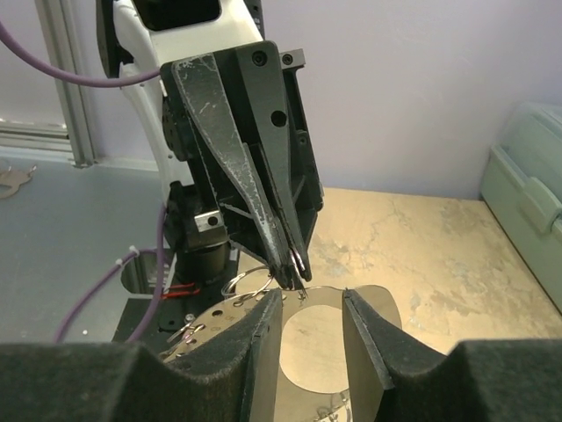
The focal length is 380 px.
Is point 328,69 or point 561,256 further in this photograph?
point 328,69

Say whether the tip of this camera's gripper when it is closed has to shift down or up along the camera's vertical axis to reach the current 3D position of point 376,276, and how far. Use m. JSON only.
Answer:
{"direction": "down", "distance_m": 0.072}

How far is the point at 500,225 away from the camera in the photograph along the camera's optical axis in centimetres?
71.1

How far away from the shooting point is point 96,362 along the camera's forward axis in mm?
34

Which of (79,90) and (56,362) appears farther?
(79,90)

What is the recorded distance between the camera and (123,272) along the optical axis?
1.747 feet

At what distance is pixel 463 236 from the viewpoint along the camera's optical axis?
671mm

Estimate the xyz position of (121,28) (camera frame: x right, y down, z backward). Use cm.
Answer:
(-18.0, -20.8, -45.3)

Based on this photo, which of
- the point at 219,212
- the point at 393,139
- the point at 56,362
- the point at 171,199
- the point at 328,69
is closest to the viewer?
the point at 56,362

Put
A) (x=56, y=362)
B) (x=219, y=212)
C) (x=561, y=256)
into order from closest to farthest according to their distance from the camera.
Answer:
(x=56, y=362), (x=219, y=212), (x=561, y=256)

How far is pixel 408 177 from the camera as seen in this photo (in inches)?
30.97

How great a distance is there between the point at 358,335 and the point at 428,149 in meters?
0.730

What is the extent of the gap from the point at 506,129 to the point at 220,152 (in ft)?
2.373

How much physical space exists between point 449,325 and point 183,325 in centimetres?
35.2

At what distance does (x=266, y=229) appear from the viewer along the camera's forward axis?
16.7 cm

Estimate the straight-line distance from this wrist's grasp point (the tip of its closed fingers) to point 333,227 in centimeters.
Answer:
52.1

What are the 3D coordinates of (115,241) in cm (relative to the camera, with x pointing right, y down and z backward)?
(-24.1, 4.5, -58.2)

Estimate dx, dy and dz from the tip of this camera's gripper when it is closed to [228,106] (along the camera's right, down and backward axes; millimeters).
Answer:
(-38, -79, -43)

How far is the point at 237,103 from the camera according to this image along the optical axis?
198 mm

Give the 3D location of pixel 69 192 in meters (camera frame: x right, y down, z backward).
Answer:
(-0.349, -0.031, -0.667)

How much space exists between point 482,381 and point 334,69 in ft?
2.257

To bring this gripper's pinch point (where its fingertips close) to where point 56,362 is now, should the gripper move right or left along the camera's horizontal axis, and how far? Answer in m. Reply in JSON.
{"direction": "left", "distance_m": 0.032}

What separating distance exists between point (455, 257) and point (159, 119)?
0.504m

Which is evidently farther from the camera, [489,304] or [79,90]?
[79,90]

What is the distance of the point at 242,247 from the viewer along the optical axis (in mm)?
210

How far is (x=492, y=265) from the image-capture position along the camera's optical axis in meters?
0.614

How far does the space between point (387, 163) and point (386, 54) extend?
213 millimetres
